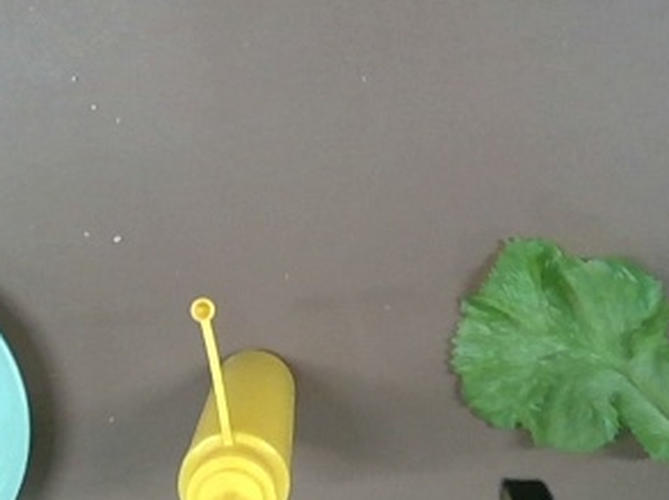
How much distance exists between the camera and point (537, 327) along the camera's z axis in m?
0.504

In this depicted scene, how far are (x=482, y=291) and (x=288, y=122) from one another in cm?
14.6

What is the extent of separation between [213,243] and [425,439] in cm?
16.8

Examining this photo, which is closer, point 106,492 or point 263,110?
point 263,110

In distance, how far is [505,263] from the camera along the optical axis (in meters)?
0.502

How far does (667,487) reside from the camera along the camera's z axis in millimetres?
529

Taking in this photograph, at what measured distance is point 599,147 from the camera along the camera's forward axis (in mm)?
499

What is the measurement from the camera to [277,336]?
0.518 m

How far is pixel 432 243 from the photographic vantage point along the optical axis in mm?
509

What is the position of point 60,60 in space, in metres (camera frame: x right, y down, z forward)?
(-0.157, -0.109, 0.494)

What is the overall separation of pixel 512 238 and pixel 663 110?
0.362ft

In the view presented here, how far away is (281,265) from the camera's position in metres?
0.511

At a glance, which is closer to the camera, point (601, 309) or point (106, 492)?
point (601, 309)

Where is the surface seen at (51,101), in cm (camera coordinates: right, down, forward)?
(-16.3, -8.5, 49.8)

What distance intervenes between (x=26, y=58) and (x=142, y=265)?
5.39 inches

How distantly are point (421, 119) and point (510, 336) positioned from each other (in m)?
0.132

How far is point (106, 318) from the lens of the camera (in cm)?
51.7

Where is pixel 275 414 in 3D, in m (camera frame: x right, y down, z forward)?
(-0.029, 0.078, 0.432)

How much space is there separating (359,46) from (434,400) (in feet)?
0.683

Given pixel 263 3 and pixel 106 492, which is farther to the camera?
pixel 106 492

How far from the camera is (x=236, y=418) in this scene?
1.317ft
